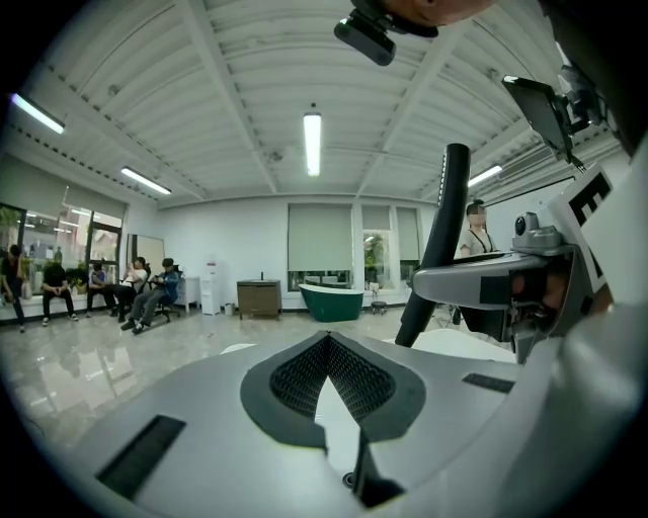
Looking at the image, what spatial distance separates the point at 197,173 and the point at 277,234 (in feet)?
6.890

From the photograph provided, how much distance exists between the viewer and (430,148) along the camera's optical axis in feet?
6.084

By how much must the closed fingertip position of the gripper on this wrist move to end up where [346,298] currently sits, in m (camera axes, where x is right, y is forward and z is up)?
(0.393, 2.498, -0.694)

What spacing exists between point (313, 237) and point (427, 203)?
129.02 inches

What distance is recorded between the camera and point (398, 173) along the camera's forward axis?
2.678 metres

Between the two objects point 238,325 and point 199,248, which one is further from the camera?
point 199,248

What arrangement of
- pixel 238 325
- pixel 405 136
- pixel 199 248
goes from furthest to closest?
pixel 199 248 > pixel 238 325 > pixel 405 136

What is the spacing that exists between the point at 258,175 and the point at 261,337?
2917 mm

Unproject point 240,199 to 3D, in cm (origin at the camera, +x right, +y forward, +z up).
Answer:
(-199.8, 326.4, 136.4)

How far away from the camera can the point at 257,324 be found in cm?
242.9

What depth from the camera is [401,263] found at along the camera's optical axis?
11.612 ft

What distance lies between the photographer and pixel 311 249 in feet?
11.315

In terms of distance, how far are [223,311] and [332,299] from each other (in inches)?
96.70

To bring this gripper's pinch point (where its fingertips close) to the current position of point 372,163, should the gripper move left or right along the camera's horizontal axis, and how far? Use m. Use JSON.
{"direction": "right", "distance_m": 0.820}

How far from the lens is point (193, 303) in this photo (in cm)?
293.4

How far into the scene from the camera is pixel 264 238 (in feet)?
10.807

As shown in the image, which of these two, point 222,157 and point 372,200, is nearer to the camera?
point 222,157

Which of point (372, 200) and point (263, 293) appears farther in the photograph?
point (372, 200)

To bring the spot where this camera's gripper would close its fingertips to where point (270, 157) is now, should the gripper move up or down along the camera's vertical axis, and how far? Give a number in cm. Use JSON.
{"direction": "up", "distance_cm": 142.4}

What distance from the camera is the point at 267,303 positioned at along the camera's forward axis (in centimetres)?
264.5

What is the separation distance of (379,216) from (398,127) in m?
2.261

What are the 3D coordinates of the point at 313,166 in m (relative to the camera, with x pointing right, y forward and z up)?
(-0.160, 2.102, 1.365)

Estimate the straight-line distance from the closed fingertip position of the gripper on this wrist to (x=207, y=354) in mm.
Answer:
2145

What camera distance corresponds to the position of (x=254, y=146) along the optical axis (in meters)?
1.731

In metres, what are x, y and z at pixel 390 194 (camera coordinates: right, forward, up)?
(1.578, 3.318, 1.477)

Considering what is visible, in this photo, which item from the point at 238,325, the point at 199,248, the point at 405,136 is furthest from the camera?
the point at 199,248

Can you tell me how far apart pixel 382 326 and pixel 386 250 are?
1853 millimetres
